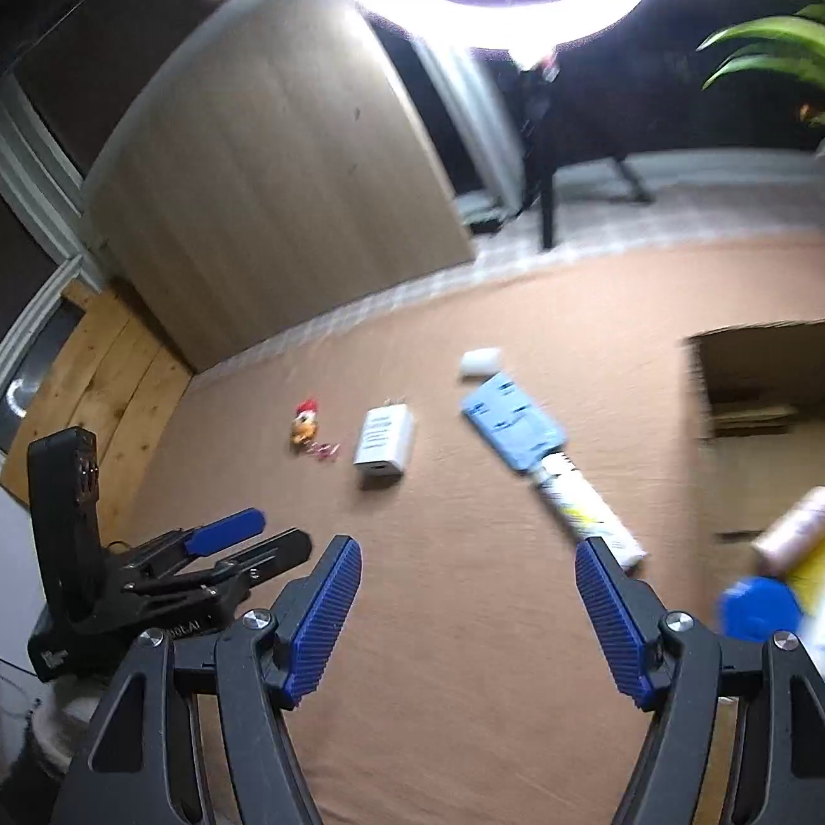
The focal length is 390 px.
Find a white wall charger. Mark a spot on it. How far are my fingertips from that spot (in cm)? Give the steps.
Where the fingertips would meet: at (469, 547), depth ≈ 12.9 cm
White wall charger: at (388, 428), depth ≈ 27.9 cm
Forward = object depth - fingertip depth = 27.9 - 12.9 = 15.0 cm
Right of the fingertips ≈ -5.7 cm
Down from the fingertips ≈ -4.5 cm
Total distance = sqrt(forward^2 + right^2 + down^2) = sqrt(15.0^2 + (-5.7)^2 + (-4.5)^2) = 16.7 cm
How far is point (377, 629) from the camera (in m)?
0.224
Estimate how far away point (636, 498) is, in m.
0.205
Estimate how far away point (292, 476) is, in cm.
33.3
